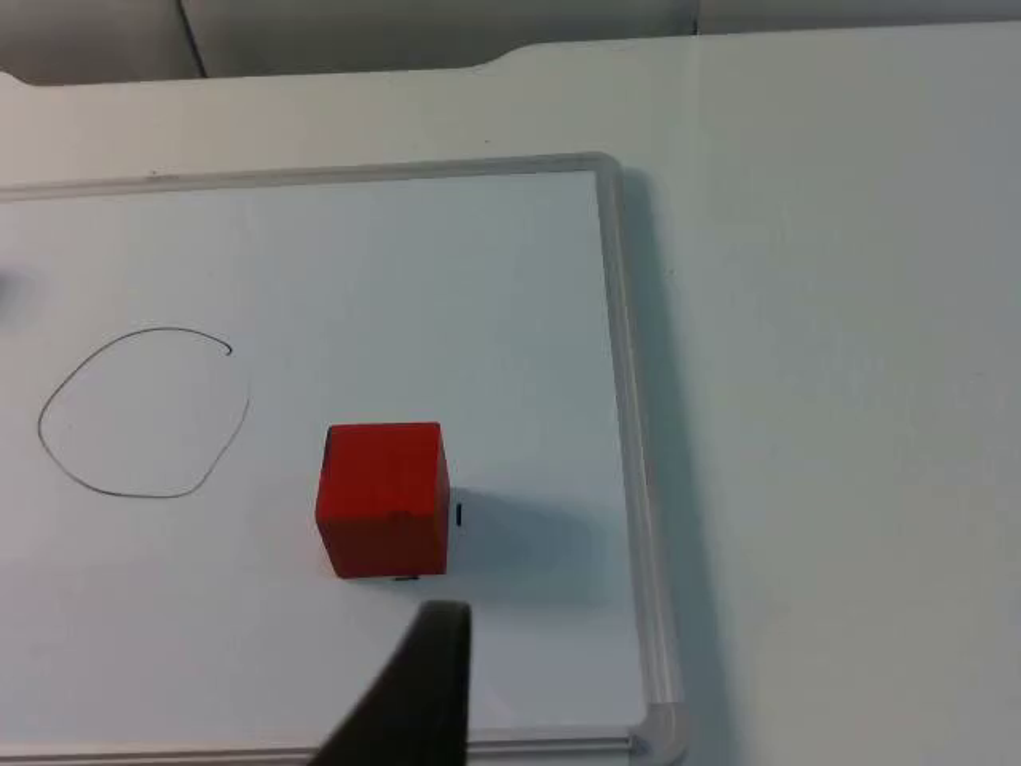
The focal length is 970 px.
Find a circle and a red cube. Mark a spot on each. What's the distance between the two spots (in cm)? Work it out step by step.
Circle: at (142, 410), depth ≈ 51.3 cm
Red cube: at (382, 497), depth ≈ 40.1 cm
Difference across the image ≈ 14.4 cm
Depth difference = 51.3 − 40.1 = 11.2 cm
Total distance = √(difference across the image² + depth difference²) = √(14.4² + 11.2²) = 18.2 cm
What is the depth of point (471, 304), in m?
0.55
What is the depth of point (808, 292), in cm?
55.1
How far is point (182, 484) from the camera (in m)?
0.48
